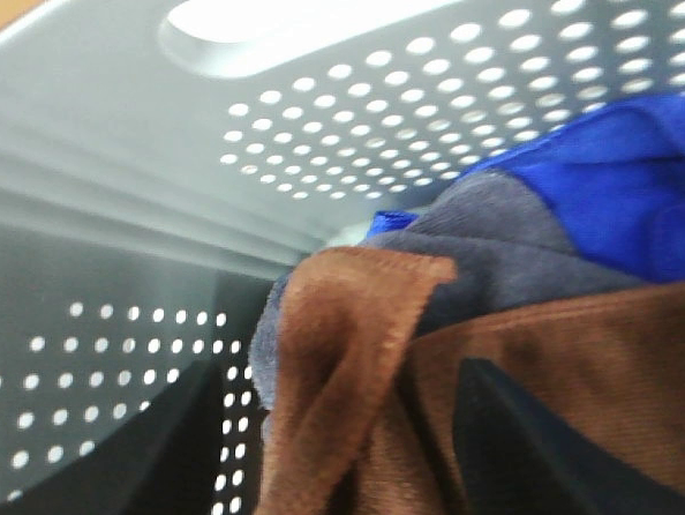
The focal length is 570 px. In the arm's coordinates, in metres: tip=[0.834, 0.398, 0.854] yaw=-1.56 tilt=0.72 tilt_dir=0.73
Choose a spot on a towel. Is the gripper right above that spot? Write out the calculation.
Towel: at (351, 382)
Going straight down, the gripper lands at: (351, 399)
Gap right in the image: about -0.001 m
Gap up in the image: about 0.004 m
Image right, in the arm's axes = (cos(yaw), sin(yaw)) = (cos(-1.56), sin(-1.56)) = (0.011, -1.000)
Image up, in the arm's axes = (-sin(yaw), cos(yaw)) = (1.000, 0.011)
Move = gap right * image right + gap up * image up = -0.001 * (0.011, -1.000) + 0.004 * (1.000, 0.011) = (0.004, 0.001) m
Target = tip + move = (0.834, 0.398) + (0.004, 0.001) = (0.838, 0.399) m
Distance to move = sqrt(0.004^2 + 0.001^2) = 0.004 m
Lined up (within 0.02 m)? 0.004 < 0.02, so yes
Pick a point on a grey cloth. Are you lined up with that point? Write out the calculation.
Grey cloth: at (489, 231)
Going straight down, the gripper lands at: (351, 399)
Gap right in the image: about 0.017 m
Gap up in the image: about 0.048 m
Image right, in the arm's axes = (cos(yaw), sin(yaw)) = (cos(-1.56), sin(-1.56)) = (0.011, -1.000)
Image up, in the arm's axes = (-sin(yaw), cos(yaw)) = (1.000, 0.011)
Move = gap right * image right + gap up * image up = 0.017 * (0.011, -1.000) + 0.048 * (1.000, 0.011) = (0.048, -0.016) m
Target = tip + move = (0.834, 0.398) + (0.048, -0.016) = (0.882, 0.382) m
Distance to move = sqrt(0.048^2 + (-0.016)^2) = 0.051 m
Lined up (within 0.02 m)? 0.051 >= 0.02, so no
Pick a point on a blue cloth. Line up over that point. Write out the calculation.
Blue cloth: at (616, 186)
Going straight down, the gripper lands at: (351, 399)
Gap right in the image: about 0.053 m
Gap up in the image: about 0.058 m
Image right, in the arm's axes = (cos(yaw), sin(yaw)) = (cos(-1.56), sin(-1.56)) = (0.011, -1.000)
Image up, in the arm's axes = (-sin(yaw), cos(yaw)) = (1.000, 0.011)
Move = gap right * image right + gap up * image up = 0.053 * (0.011, -1.000) + 0.058 * (1.000, 0.011) = (0.059, -0.052) m
Target = tip + move = (0.834, 0.398) + (0.059, -0.052) = (0.893, 0.346) m
Distance to move = sqrt(0.059^2 + (-0.052)^2) = 0.079 m
Already lined up (within 0.02 m)? 0.079 >= 0.02, so no
